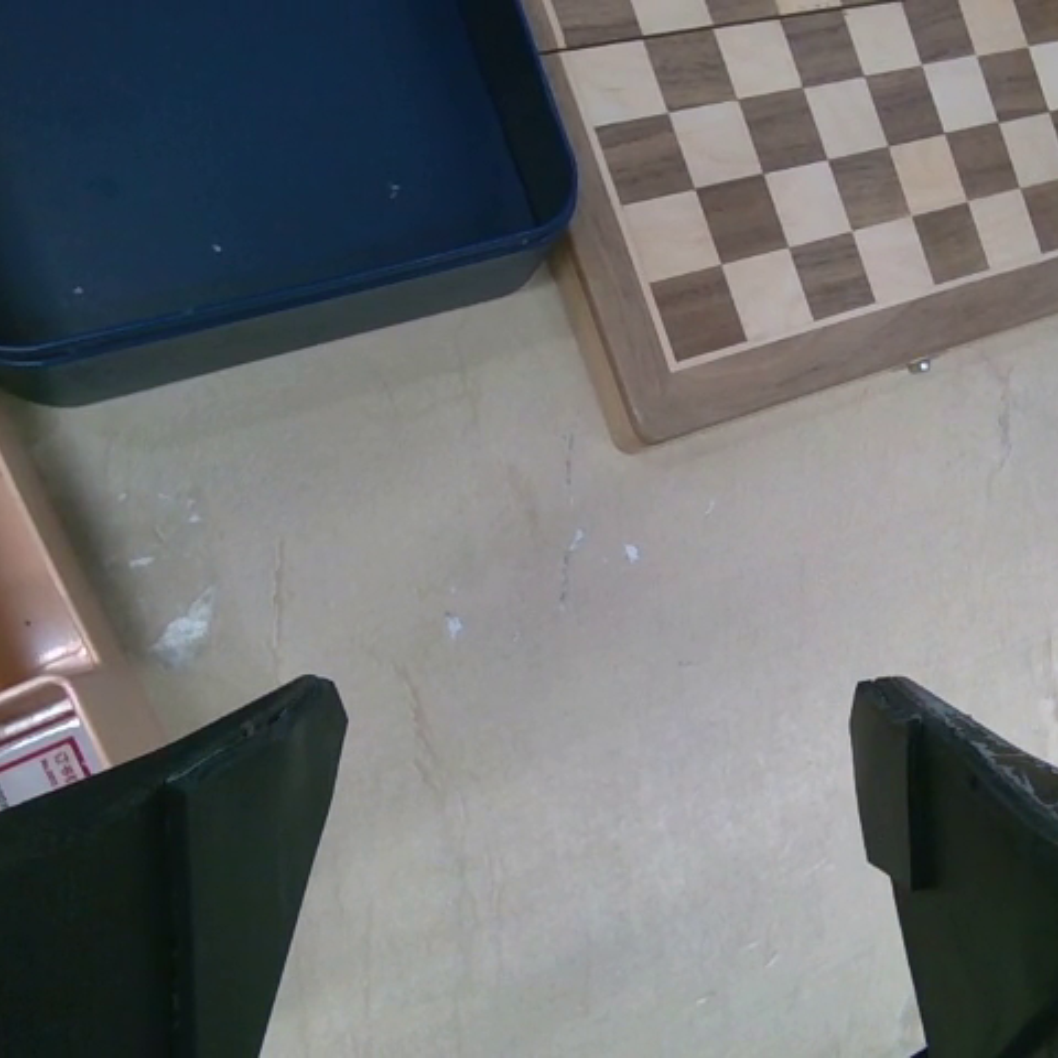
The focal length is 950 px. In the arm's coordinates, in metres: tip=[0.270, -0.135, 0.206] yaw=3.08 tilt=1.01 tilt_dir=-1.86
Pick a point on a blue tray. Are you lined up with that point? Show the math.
Blue tray: pixel (199, 186)
Where the gripper would land, going straight down: (436, 683)
Offset right in the image ~ -0.085 m
Offset up in the image ~ 0.163 m
Image right, in the arm's axes = (cos(yaw), sin(yaw)) = (cos(3.08), sin(3.08)) = (-0.998, 0.062)
Image up, in the arm's axes = (-sin(yaw), cos(yaw)) = (-0.062, -0.998)
Move = offset right * image right + offset up * image up = -0.085 * (-0.998, 0.062) + 0.163 * (-0.062, -0.998) = (0.075, -0.168) m
Goal = tip + move = (0.270, -0.135) + (0.075, -0.168) = (0.345, -0.303) m
Distance to move = sqrt(0.075**2 + (-0.168)**2) = 0.184 m
Lined up (within 0.02 m)? 0.184 >= 0.02, so no
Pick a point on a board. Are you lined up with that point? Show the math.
Board: pixel (867, 188)
Where the gripper would land, going straight down: (436, 683)
Offset right in the image ~ 0.158 m
Offset up in the image ~ 0.197 m
Image right, in the arm's axes = (cos(yaw), sin(yaw)) = (cos(3.08), sin(3.08)) = (-0.998, 0.062)
Image up, in the arm's axes = (-sin(yaw), cos(yaw)) = (-0.062, -0.998)
Move = offset right * image right + offset up * image up = 0.158 * (-0.998, 0.062) + 0.197 * (-0.062, -0.998) = (-0.170, -0.187) m
Goal = tip + move = (0.270, -0.135) + (-0.170, -0.187) = (0.100, -0.322) m
Distance to move = sqrt((-0.170)**2 + (-0.187)**2) = 0.253 m
Lined up (within 0.02 m)? 0.253 >= 0.02, so no
